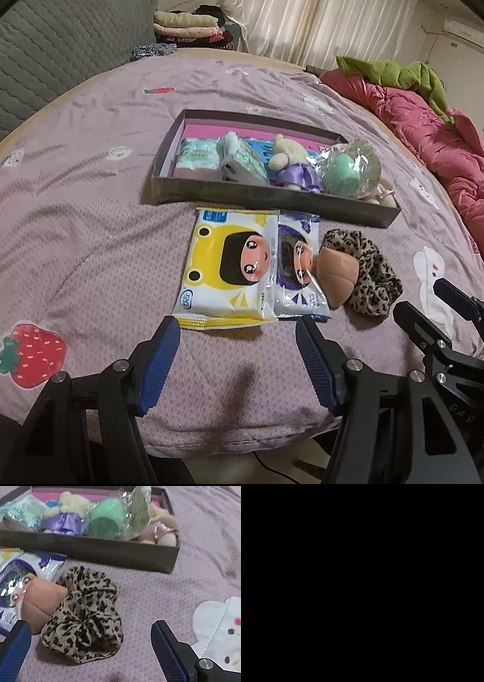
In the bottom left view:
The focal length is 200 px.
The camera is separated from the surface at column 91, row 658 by 16.0 centimeters.
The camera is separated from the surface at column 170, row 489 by 43.1 centimeters.
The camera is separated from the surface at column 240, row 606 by 21.5 centimeters.
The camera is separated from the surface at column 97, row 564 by 23.8 centimeters.
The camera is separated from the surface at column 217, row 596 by 22.1 centimeters.
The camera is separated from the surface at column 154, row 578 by 22.8 centimeters.
